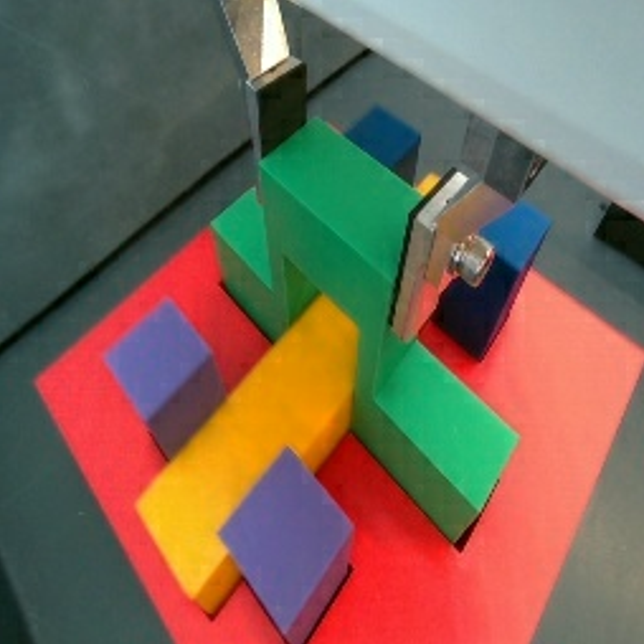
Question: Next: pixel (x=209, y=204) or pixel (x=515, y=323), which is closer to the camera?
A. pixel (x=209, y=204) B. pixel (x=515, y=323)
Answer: B

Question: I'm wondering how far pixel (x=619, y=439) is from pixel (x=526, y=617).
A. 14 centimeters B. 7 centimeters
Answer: A

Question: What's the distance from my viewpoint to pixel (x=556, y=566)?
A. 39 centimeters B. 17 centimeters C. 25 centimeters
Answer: B

